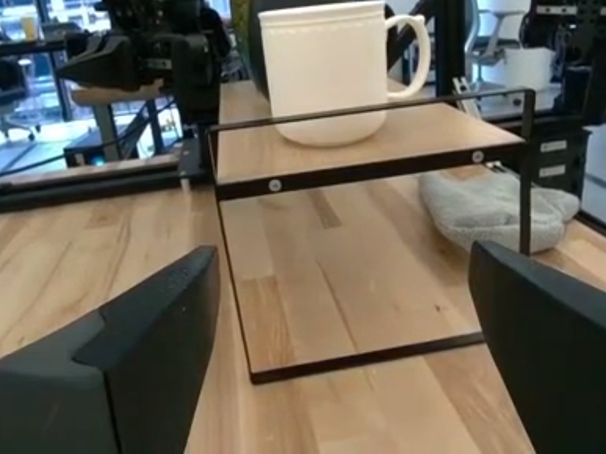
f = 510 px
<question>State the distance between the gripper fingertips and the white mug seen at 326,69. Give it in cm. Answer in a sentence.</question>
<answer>The gap from the gripper tips to the white mug seen at 326,69 is around 24.5 cm.</answer>
